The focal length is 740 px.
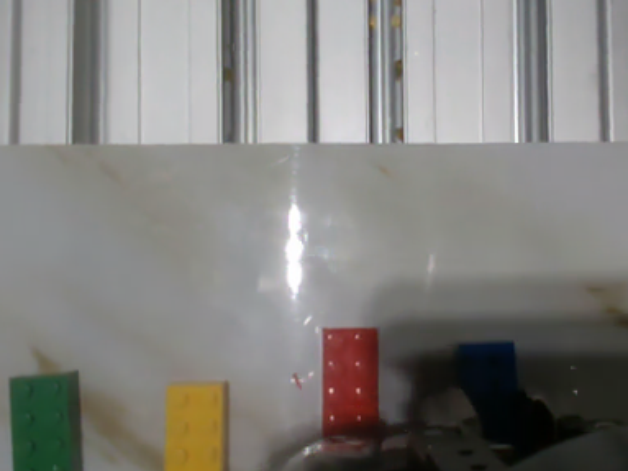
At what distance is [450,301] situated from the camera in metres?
0.223

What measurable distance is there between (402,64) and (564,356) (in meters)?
0.103

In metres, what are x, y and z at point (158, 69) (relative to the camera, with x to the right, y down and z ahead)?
(-0.048, -0.051, 0.234)

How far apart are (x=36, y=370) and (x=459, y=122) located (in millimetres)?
148

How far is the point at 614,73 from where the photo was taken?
23.0cm

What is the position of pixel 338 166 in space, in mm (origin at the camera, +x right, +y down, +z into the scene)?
(8, -21, 228)

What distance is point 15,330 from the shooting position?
227 millimetres

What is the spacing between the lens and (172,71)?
0.234 m

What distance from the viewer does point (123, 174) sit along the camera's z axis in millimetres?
230

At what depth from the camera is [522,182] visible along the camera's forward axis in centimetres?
22.6

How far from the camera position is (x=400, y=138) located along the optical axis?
230mm

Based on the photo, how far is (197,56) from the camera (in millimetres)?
234

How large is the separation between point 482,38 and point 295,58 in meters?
0.059

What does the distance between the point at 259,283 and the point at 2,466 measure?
9.1 cm

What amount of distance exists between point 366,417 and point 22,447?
0.097 m

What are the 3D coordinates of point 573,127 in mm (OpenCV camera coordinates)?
(81, -34, 229)

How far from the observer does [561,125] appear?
22.9cm
